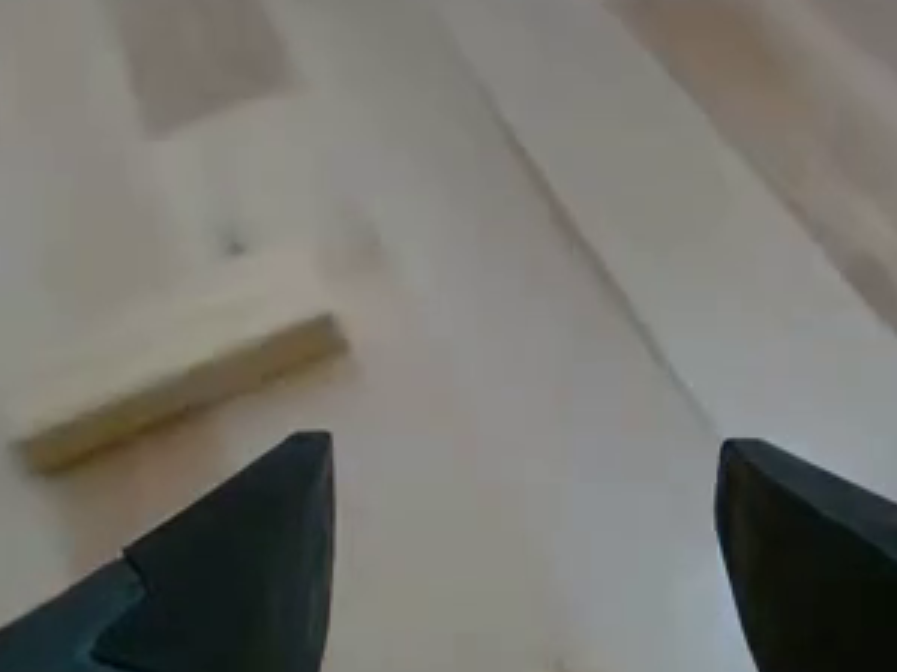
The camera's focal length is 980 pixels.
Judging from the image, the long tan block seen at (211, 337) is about 7.3 cm long.
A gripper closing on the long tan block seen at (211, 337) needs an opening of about 2.6 cm.
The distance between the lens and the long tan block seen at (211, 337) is 21.2 cm.
